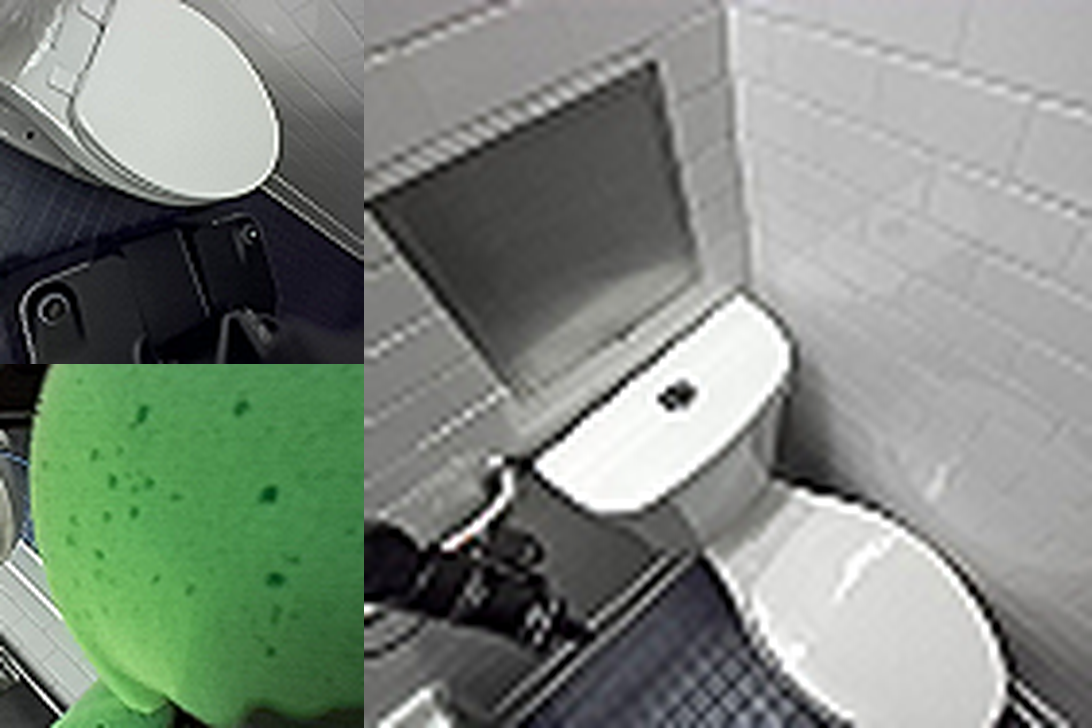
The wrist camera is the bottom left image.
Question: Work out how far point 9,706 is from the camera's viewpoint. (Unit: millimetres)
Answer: About 906 millimetres.

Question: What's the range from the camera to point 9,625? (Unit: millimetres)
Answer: Around 1040 millimetres.

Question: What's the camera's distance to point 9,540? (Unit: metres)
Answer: I'd estimate 0.664 metres.

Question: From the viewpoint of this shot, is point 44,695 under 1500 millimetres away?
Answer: yes

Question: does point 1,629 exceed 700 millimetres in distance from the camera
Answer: yes

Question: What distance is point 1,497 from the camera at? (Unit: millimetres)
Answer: It's roughly 607 millimetres from the lens.

